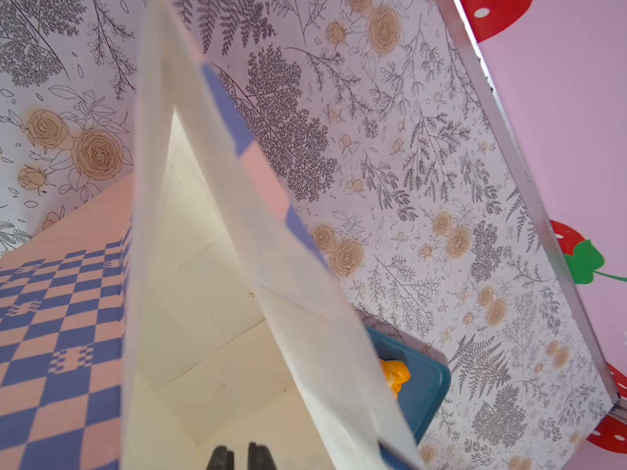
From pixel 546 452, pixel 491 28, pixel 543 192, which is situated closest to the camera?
pixel 491 28

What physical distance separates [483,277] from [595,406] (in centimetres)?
44.4

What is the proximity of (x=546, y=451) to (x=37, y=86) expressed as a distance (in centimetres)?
91.8

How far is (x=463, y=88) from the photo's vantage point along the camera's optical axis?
1.422 feet

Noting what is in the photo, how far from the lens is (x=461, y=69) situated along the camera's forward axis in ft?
1.402

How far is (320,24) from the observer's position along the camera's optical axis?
0.336 m

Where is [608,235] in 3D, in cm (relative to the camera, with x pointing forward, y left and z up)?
(52.6, -37.6, -0.6)

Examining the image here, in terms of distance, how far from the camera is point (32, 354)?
0.092 meters

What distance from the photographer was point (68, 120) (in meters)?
0.243

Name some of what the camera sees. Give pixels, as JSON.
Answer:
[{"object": "bag", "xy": [193, 320]}]

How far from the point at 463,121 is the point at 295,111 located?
214 millimetres

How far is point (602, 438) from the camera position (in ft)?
2.558

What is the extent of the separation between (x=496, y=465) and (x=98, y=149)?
29.72 inches

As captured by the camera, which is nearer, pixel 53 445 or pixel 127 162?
pixel 53 445

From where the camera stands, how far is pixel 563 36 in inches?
15.43

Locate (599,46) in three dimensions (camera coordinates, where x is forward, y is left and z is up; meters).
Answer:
(0.382, -0.251, 0.157)

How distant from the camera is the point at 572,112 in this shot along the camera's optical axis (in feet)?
1.440

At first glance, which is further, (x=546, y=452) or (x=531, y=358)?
(x=546, y=452)
